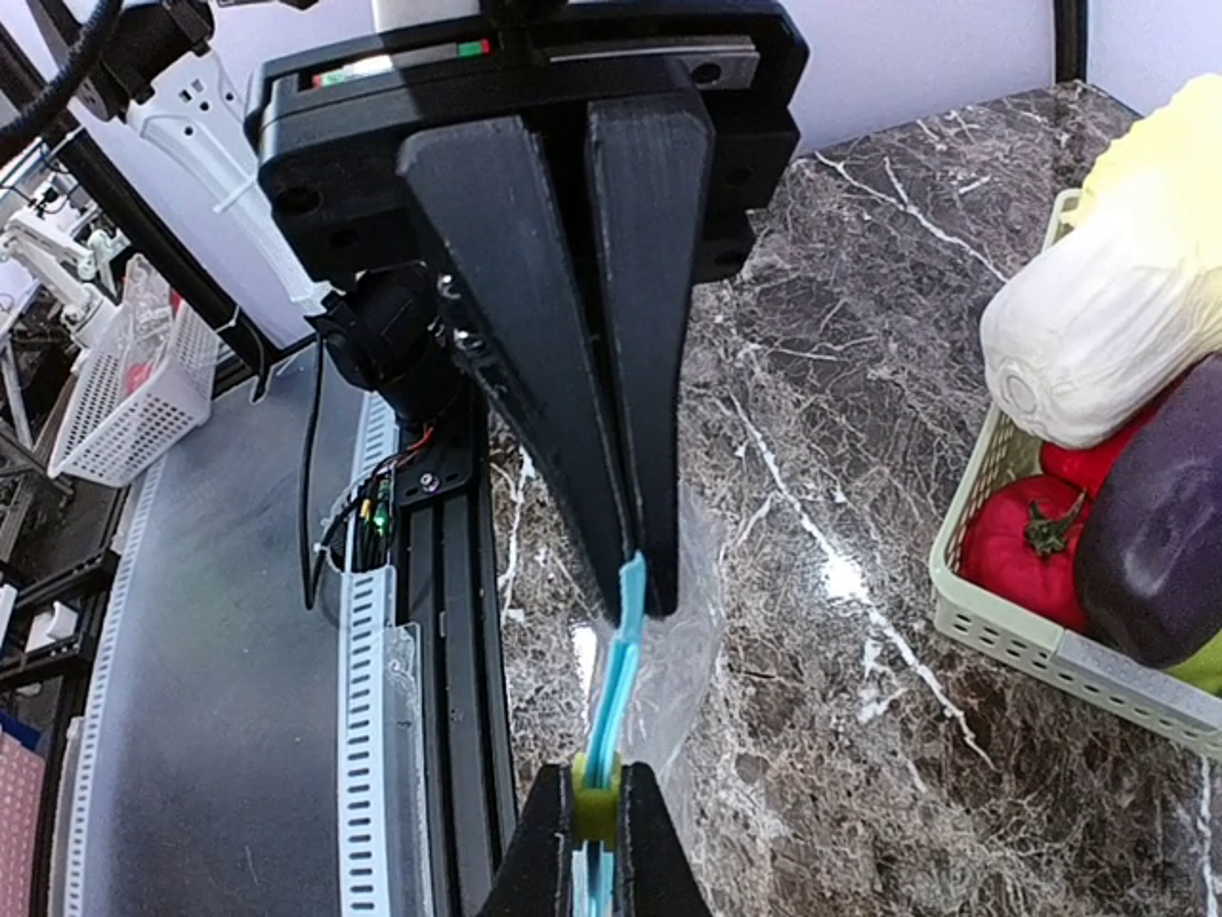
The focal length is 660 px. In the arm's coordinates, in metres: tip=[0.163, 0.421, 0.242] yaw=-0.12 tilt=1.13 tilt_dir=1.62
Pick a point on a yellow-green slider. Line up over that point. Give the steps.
Yellow-green slider: pixel (596, 809)
Spot straight below the gripper: (595, 792)
Error right in the picture ≈ 0.001 m
Error up in the picture ≈ -0.004 m
Picture right, in the arm's axes = (cos(yaw), sin(yaw)) = (cos(-0.12), sin(-0.12)) = (0.993, -0.120)
Picture up, in the arm's axes = (-sin(yaw), cos(yaw)) = (0.120, 0.993)
Move = error right * picture right + error up * picture up = 0.001 * (0.993, -0.120) + (-0.004) * (0.120, 0.993) = (0.001, -0.004) m
Target = tip + move = (0.163, 0.421) + (0.001, -0.004) = (0.164, 0.417) m
Length of the move = sqrt(0.001^2 + (-0.004)^2) = 0.004 m
Lined up already (within 0.02 m)? 0.004 < 0.02, so yes
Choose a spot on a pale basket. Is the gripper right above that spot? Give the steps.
Pale basket: pixel (1032, 640)
Spot straight below the gripper: (595, 792)
Error right in the picture ≈ 0.121 m
Error up in the picture ≈ 0.053 m
Picture right, in the arm's axes = (cos(yaw), sin(yaw)) = (cos(-0.12), sin(-0.12)) = (0.993, -0.120)
Picture up, in the arm's axes = (-sin(yaw), cos(yaw)) = (0.120, 0.993)
Move = error right * picture right + error up * picture up = 0.121 * (0.993, -0.120) + 0.053 * (0.120, 0.993) = (0.127, 0.038) m
Target = tip + move = (0.163, 0.421) + (0.127, 0.038) = (0.290, 0.459) m
Length of the move = sqrt(0.127^2 + 0.038^2) = 0.133 m
Lined up (within 0.02 m)? 0.133 >= 0.02, so no
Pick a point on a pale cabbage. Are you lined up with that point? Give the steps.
Pale cabbage: pixel (1108, 316)
Spot straight below the gripper: (595, 792)
Error right in the picture ≈ 0.178 m
Error up in the picture ≈ 0.143 m
Picture right, in the arm's axes = (cos(yaw), sin(yaw)) = (cos(-0.12), sin(-0.12)) = (0.993, -0.120)
Picture up, in the arm's axes = (-sin(yaw), cos(yaw)) = (0.120, 0.993)
Move = error right * picture right + error up * picture up = 0.178 * (0.993, -0.120) + 0.143 * (0.120, 0.993) = (0.194, 0.121) m
Target = tip + move = (0.163, 0.421) + (0.194, 0.121) = (0.357, 0.542) m
Length of the move = sqrt(0.194^2 + 0.121^2) = 0.229 m
Lined up (within 0.02 m)? 0.229 >= 0.02, so no
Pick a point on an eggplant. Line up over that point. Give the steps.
Eggplant: pixel (1156, 518)
Spot straight below the gripper: (595, 792)
Error right in the picture ≈ 0.164 m
Error up in the picture ≈ 0.067 m
Picture right, in the arm's axes = (cos(yaw), sin(yaw)) = (cos(-0.12), sin(-0.12)) = (0.993, -0.120)
Picture up, in the arm's axes = (-sin(yaw), cos(yaw)) = (0.120, 0.993)
Move = error right * picture right + error up * picture up = 0.164 * (0.993, -0.120) + 0.067 * (0.120, 0.993) = (0.171, 0.047) m
Target = tip + move = (0.163, 0.421) + (0.171, 0.047) = (0.334, 0.468) m
Length of the move = sqrt(0.171^2 + 0.047^2) = 0.177 m
Lined up already (within 0.02 m)? 0.177 >= 0.02, so no
